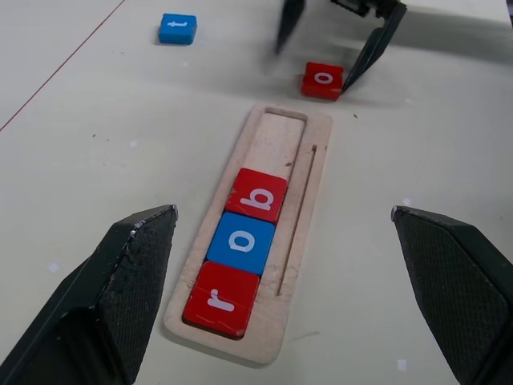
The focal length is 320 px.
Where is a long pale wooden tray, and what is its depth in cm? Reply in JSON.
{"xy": [282, 142], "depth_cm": 22.0}
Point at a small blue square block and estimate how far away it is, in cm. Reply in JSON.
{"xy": [243, 238], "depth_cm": 17.6}
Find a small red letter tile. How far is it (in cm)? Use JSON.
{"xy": [220, 304], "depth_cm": 15.7}
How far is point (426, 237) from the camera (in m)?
0.083
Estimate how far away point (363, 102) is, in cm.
24.3
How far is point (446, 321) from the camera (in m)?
0.075
